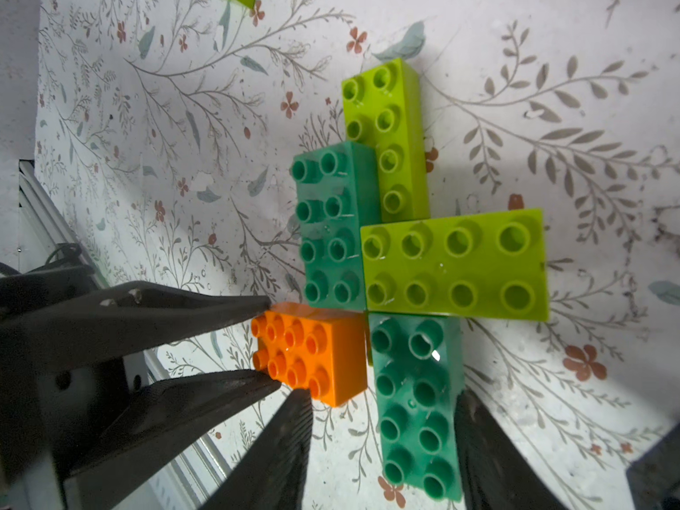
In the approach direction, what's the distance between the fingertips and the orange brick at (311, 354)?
Approximately 2.9 centimeters.
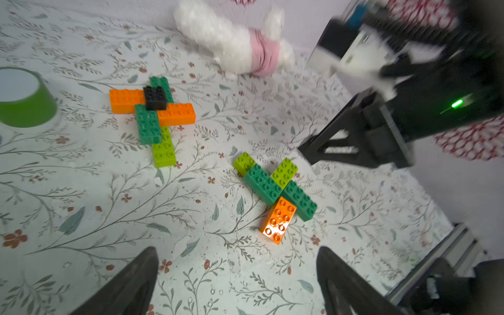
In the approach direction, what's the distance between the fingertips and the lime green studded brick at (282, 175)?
Approximately 21.4 centimeters.
